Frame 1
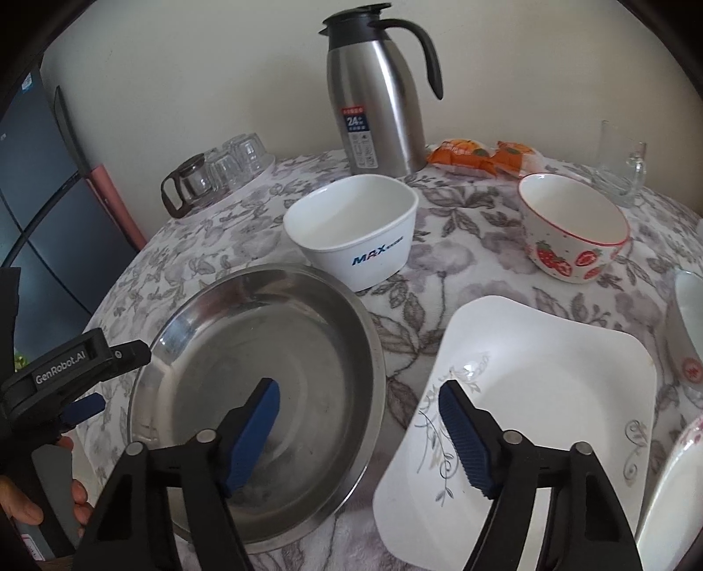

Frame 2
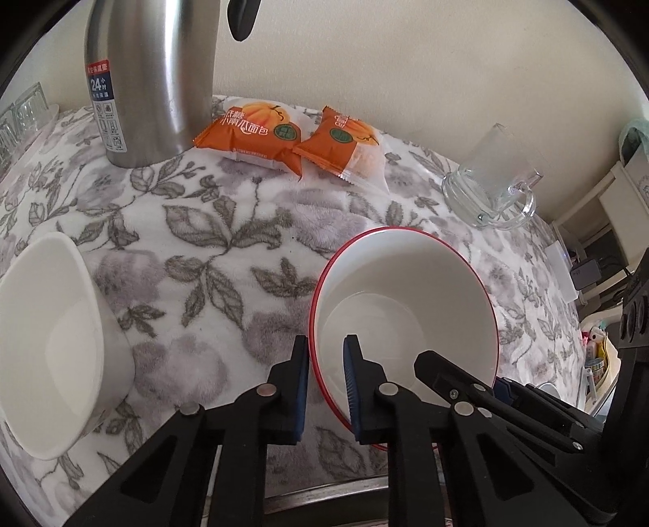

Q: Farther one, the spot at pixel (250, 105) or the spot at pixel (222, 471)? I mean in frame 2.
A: The spot at pixel (250, 105).
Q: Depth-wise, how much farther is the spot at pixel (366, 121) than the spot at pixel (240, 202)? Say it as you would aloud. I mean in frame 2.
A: Fourteen centimetres.
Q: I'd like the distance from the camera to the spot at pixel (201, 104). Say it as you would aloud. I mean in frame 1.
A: Forty-eight centimetres.
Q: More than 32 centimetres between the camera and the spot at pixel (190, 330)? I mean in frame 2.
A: No.
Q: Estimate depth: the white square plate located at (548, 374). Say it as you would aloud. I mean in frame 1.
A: Fifteen centimetres.
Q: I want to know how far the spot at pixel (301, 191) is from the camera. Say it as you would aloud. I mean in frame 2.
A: Twenty centimetres.
